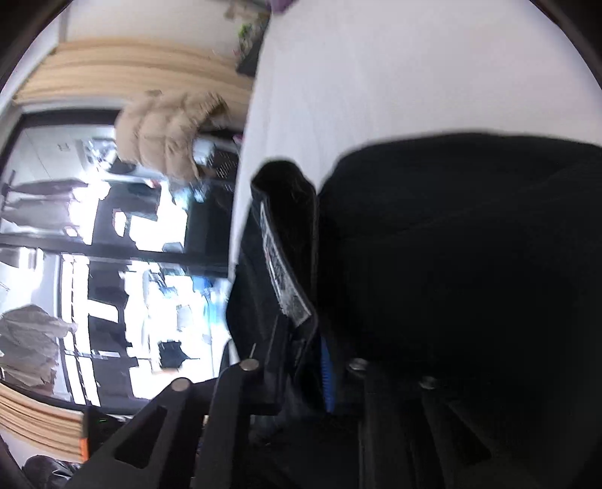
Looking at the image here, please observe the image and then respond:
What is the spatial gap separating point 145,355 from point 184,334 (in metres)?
0.521

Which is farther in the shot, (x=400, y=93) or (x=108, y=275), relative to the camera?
(x=108, y=275)

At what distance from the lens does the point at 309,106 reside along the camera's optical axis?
260 mm

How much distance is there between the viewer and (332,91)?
224 mm

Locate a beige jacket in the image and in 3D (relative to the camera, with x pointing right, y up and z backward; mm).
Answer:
(166, 135), at (-684, 624, -895)

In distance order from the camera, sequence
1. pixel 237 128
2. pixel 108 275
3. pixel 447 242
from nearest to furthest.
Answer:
pixel 447 242
pixel 237 128
pixel 108 275

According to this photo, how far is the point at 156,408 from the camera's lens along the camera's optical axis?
6.0 centimetres

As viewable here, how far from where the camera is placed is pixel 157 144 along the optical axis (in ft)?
2.949

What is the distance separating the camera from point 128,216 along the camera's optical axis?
204.2 centimetres

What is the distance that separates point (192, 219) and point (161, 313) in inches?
52.90

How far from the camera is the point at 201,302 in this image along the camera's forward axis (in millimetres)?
2331

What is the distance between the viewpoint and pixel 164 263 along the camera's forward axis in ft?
3.429

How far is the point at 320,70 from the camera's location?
25.1cm

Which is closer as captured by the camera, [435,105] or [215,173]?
[435,105]

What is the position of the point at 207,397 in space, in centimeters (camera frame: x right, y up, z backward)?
(-3.9, -5.6, -7.6)

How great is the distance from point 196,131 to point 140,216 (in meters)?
1.653

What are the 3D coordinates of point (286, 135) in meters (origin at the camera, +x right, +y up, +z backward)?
(-0.022, 0.180, -0.301)

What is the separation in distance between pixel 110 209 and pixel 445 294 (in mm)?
2719
